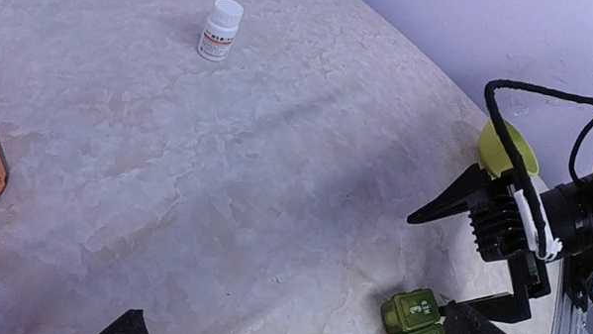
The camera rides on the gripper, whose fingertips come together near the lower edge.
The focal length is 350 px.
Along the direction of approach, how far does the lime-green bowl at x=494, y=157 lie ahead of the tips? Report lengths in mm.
About 328 mm
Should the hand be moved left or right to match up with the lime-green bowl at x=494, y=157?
Right
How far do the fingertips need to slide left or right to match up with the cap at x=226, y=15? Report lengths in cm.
6.1 cm left
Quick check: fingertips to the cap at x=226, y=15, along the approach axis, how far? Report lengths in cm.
About 26.8 cm
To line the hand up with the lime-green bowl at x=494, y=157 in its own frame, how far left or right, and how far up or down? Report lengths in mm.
284 mm right; 104 mm down
